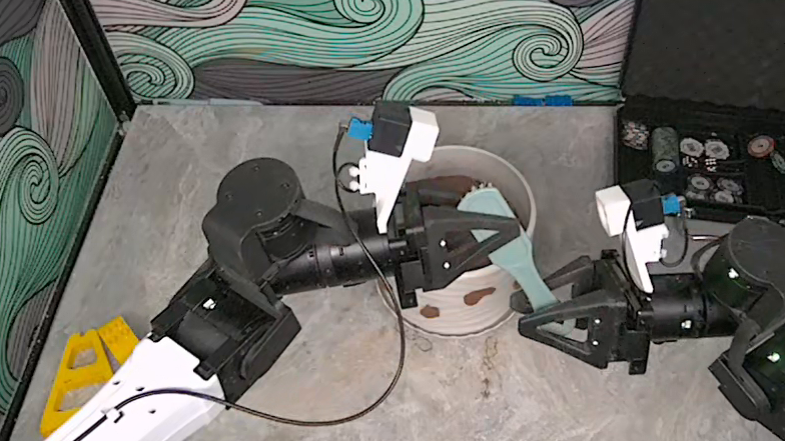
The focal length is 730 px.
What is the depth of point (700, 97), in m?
1.170
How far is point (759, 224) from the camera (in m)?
0.568
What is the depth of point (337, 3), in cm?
113.6
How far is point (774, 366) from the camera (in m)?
0.576
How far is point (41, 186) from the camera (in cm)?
103.0
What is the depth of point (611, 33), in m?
1.180
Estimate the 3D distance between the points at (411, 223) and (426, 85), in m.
0.727
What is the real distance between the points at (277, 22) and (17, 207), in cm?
45.5
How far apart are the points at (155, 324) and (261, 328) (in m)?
0.074
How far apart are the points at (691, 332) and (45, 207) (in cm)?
88.8
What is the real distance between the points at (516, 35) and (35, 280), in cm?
79.9
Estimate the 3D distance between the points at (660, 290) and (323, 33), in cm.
75.0
